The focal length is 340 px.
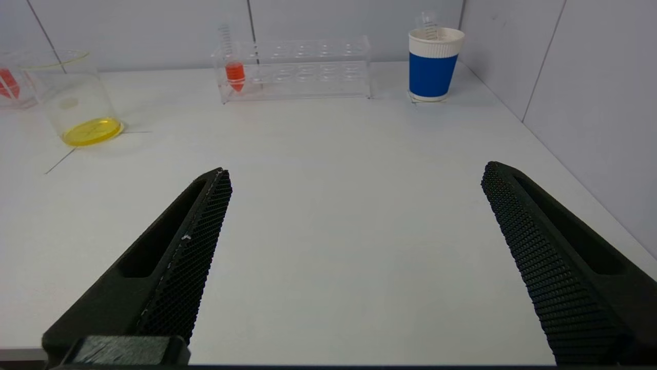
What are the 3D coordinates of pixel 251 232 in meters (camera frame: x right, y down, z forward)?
(-0.072, 0.039, 0.303)

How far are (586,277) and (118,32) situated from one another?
80.0cm

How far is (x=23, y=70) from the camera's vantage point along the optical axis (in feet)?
1.231

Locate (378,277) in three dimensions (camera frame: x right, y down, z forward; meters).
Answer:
(0.037, 0.068, 0.261)

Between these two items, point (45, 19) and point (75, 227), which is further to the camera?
point (45, 19)

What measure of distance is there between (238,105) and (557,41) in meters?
0.428

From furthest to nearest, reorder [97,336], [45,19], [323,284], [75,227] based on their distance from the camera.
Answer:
[45,19]
[75,227]
[323,284]
[97,336]

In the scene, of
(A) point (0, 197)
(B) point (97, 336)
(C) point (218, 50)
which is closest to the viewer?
(B) point (97, 336)

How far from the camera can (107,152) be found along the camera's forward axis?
422 millimetres

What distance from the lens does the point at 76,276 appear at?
270 mm

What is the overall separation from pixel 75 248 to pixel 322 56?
0.533 meters

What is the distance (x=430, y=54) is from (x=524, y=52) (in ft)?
0.395

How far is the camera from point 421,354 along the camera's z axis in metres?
0.212

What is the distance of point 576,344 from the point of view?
76 mm

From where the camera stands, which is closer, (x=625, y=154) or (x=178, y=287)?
(x=178, y=287)

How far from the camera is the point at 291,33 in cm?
64.3

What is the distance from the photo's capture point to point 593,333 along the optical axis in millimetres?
71

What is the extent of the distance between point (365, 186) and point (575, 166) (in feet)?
0.739

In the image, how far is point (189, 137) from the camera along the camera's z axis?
17.55 inches

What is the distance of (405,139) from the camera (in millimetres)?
422

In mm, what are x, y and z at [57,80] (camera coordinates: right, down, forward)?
(-317, -126, 384)

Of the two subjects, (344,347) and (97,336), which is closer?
(97,336)

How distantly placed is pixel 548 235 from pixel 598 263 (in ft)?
0.041
